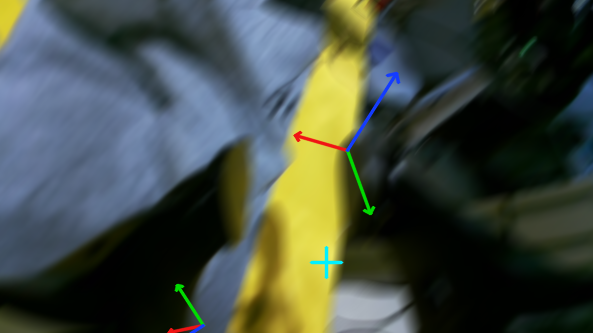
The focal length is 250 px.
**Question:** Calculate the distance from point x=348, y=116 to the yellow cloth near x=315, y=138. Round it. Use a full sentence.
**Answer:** From point x=348, y=116 to the yellow cloth near x=315, y=138 it is 7 cm.

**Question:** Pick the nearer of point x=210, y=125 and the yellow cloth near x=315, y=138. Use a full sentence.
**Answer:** Point x=210, y=125 and the yellow cloth near x=315, y=138 differ in depth, and the closer of them is point x=210, y=125.

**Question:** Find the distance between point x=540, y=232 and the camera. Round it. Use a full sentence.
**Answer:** The image puts point x=540, y=232 at a depth of 17 cm.

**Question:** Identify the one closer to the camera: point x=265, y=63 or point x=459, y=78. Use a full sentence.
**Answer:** Of point x=265, y=63 and point x=459, y=78, the camera is closer to point x=265, y=63.

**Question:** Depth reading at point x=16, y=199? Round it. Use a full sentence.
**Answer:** By my estimate, point x=16, y=199 is 11 cm from the camera.

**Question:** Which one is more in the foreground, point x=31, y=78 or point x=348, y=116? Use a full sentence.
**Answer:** Comparing point x=31, y=78 with point x=348, y=116, the nearer to the camera is point x=31, y=78.

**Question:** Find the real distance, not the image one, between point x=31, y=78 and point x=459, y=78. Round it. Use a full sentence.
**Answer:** The distance of point x=31, y=78 from point x=459, y=78 is about 122 cm.

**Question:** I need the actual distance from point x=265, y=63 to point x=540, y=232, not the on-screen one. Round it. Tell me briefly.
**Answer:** Straight-line distance, point x=265, y=63 to point x=540, y=232: 26 cm.

